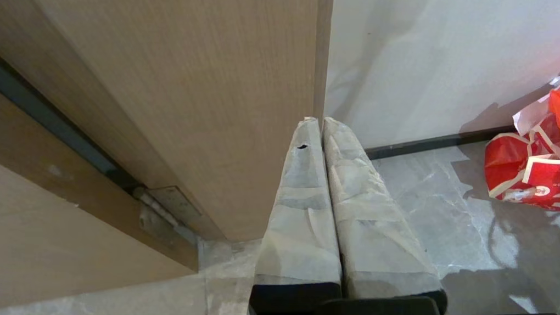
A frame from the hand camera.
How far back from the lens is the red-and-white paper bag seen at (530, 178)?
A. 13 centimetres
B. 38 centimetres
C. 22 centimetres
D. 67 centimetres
D.
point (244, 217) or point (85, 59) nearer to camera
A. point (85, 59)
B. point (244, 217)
A.
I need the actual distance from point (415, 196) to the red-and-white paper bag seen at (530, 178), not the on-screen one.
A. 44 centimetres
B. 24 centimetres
B.
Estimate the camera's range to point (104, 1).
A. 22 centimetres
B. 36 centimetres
A.
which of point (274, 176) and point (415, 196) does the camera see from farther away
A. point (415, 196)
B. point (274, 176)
A.
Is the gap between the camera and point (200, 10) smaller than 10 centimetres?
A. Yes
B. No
B.
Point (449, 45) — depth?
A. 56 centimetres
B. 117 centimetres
A.
